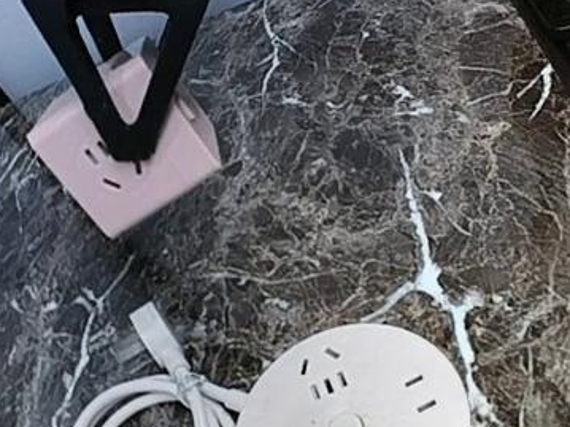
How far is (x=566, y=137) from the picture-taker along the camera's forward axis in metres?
0.296

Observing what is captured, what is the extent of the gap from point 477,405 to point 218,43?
1.461 ft

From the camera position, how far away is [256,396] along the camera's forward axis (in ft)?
0.766

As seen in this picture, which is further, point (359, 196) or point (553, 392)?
point (359, 196)

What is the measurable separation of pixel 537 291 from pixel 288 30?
359 mm

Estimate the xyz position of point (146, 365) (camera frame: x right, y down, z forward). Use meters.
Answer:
(-0.079, 0.090, 0.303)

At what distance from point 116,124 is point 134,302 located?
6.94 inches

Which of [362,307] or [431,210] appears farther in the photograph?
[431,210]

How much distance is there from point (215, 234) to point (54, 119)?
0.173 meters

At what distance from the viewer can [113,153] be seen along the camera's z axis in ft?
0.668

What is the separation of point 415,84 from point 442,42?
0.183 ft

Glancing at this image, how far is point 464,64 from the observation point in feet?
1.225

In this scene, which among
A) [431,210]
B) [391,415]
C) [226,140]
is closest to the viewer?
[391,415]

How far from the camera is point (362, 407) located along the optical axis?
0.212 meters

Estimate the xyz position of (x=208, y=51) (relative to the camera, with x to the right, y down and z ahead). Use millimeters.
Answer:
(-76, -168, 545)

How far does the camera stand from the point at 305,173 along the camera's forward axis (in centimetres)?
36.3

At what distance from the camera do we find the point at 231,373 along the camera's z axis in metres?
0.281

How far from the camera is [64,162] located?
0.674 ft

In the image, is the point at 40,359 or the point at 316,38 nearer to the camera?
the point at 40,359

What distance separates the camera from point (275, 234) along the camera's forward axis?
33.7cm

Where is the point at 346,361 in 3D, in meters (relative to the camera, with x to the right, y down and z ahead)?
(0.028, 0.063, 0.229)

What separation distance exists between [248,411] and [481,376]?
0.106 m

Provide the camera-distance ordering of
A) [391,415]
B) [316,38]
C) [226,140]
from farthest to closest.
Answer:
1. [316,38]
2. [226,140]
3. [391,415]
